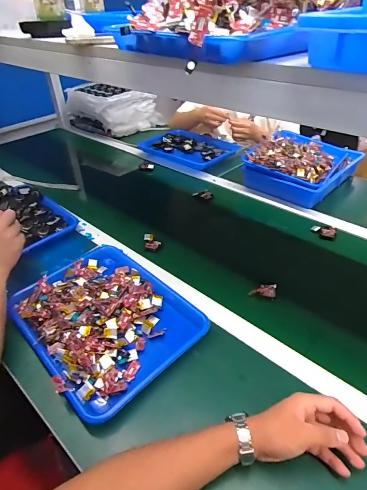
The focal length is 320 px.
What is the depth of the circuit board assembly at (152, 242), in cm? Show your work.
Opposite edges: (143, 243), (162, 243)
True span: about 4.5 cm
Span in pixels = 162 - 143 = 19 px
Distance from the camera = focal length * true span / span in pixels = 320 * 4.5 / 19 = 75.8 cm
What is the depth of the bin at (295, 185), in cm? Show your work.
Opposite edges: (245, 155), (343, 182)
True span: about 30.9 cm
Span in pixels = sqrt((343 - 245)^2 + (182 - 155)^2) = 102 px
Distance from the camera = focal length * true span / span in pixels = 320 * 30.9 / 102 = 96.9 cm
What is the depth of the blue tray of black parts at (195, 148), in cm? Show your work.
Opposite edges: (138, 146), (240, 149)
True span: about 37.5 cm
Span in pixels = sqrt((240 - 138)^2 + (149 - 146)^2) = 102 px
Distance from the camera = focal length * true span / span in pixels = 320 * 37.5 / 102 = 117.6 cm
